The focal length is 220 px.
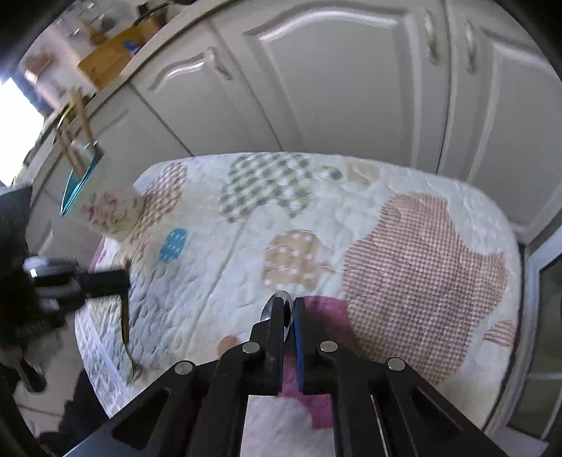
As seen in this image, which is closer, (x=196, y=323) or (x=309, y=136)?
(x=196, y=323)

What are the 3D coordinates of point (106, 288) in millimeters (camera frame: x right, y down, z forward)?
(-138, 30, 125)

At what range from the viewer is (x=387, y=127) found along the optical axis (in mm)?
383

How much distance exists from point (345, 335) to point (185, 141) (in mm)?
896

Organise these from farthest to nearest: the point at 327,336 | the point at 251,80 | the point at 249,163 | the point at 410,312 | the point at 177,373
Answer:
1. the point at 251,80
2. the point at 249,163
3. the point at 410,312
4. the point at 327,336
5. the point at 177,373

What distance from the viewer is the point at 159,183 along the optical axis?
297 mm

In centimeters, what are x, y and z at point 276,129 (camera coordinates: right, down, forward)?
(-2.0, -33.2, 53.3)

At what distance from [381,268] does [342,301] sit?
0.033 m

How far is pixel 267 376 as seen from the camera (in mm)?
68

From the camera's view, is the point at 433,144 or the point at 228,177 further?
the point at 433,144

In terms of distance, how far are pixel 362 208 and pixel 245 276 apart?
103 mm

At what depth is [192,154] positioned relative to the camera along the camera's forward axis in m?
0.816

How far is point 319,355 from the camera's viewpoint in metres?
0.076

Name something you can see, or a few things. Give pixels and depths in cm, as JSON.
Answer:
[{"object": "floral fabric-covered holder", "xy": [112, 214], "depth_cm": 23.8}, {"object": "soft quilted tablecloth", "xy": [404, 197], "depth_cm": 14.2}]

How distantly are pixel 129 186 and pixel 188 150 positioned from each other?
0.641 m

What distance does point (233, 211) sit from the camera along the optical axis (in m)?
0.200

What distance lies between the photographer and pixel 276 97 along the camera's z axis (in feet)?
1.392

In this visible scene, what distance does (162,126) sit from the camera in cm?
64.3
